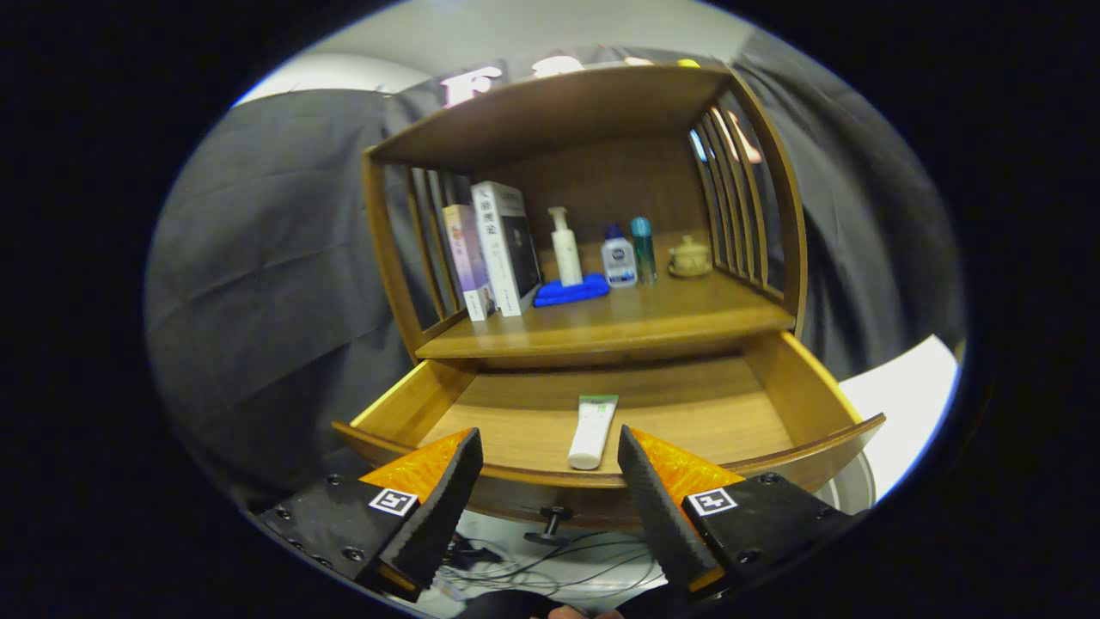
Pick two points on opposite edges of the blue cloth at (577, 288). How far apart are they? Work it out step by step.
True size ≈ 13.0 cm
Opposite edges: (535, 296), (606, 283)
Size in pixels = √((606 − 535)² + (296 − 283)²) = 72 px
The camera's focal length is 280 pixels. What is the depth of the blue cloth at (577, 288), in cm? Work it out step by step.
Distance = focal length × true size / size in pixels = 280 × 13.0 / 72 = 50.6 cm
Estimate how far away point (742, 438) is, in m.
0.230
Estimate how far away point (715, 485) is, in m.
0.076
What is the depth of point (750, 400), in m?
0.282
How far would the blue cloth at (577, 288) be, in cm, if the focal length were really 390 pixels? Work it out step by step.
Distance = focal length × true size / size in pixels = 390 × 13.0 / 72 = 70.4 cm
